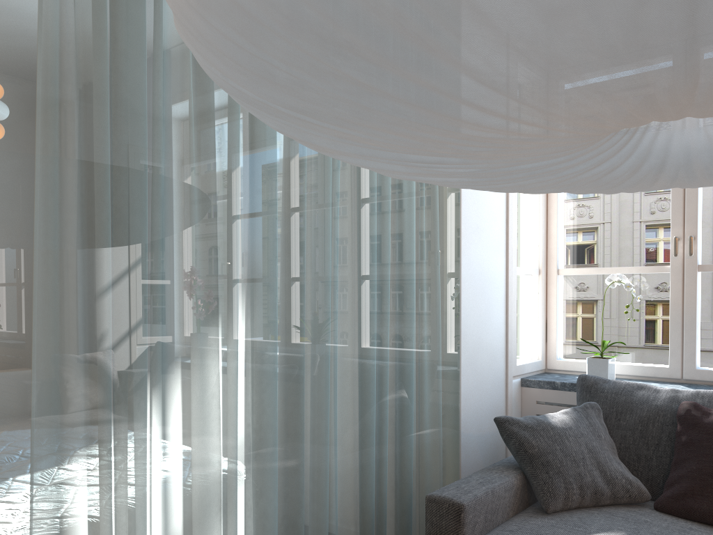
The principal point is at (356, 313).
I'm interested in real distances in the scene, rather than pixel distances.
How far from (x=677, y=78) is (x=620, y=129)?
8.9 inches

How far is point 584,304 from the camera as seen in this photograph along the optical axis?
5998 centimetres

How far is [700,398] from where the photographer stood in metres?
2.45

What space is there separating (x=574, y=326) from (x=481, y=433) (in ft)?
201

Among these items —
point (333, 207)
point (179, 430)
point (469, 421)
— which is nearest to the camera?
point (179, 430)

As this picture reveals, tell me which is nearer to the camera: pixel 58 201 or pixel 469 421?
pixel 58 201

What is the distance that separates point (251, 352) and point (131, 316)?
39cm

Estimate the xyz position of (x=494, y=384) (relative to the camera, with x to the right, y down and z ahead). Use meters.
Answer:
(0.67, 0.34, 2.98)

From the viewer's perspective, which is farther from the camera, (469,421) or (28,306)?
(469,421)

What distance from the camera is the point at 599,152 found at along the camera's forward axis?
3.25 ft

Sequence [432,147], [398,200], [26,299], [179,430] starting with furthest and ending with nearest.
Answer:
[398,200], [179,430], [26,299], [432,147]

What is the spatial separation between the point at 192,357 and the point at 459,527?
3.48ft

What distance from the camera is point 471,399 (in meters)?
2.80

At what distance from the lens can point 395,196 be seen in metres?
2.32

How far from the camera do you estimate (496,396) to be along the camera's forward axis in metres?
3.00

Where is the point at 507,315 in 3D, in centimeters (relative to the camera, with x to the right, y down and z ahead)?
(75, 1, 306)

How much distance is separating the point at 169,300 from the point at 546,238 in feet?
8.07

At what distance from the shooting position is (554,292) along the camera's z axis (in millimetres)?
3412

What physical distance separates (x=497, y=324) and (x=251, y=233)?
62.8 inches

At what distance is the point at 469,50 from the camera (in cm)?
59

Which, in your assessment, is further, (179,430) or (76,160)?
(179,430)

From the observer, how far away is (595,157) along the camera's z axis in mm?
1012

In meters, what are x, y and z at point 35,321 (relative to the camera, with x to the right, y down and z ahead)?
(-0.68, 0.02, 1.32)
